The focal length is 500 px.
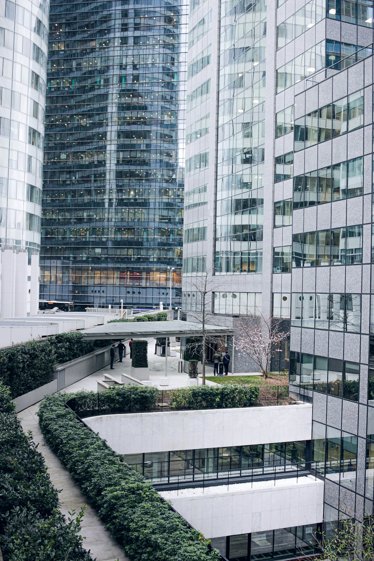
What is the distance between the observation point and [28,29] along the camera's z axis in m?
51.2

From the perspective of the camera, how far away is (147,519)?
11125 millimetres

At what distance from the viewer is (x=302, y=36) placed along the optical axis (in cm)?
3797

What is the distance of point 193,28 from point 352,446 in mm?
49878

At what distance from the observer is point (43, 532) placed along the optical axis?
28.5 feet

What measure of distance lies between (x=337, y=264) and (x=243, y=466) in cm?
1218

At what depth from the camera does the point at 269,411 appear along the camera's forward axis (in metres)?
27.9

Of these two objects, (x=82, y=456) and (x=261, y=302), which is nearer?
(x=82, y=456)

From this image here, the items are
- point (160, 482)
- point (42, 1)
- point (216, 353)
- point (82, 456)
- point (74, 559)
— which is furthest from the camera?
point (42, 1)

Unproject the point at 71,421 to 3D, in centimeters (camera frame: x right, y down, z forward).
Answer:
(-435, 532, 1884)

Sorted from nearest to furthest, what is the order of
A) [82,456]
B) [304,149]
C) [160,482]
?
[82,456] < [160,482] < [304,149]

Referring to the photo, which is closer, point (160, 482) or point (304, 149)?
point (160, 482)

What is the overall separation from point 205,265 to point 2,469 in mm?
41236

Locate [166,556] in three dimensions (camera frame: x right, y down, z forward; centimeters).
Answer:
(-39, 524, 952)

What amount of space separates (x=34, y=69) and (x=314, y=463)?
46.8m

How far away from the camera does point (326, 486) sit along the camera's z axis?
1040 inches

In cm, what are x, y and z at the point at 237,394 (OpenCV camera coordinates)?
(278, 631, 2780)

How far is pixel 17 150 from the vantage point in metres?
50.6

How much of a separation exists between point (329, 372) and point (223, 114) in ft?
101

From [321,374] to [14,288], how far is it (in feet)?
104

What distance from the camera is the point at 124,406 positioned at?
25609 mm

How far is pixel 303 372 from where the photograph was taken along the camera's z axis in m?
29.2

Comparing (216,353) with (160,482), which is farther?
(216,353)
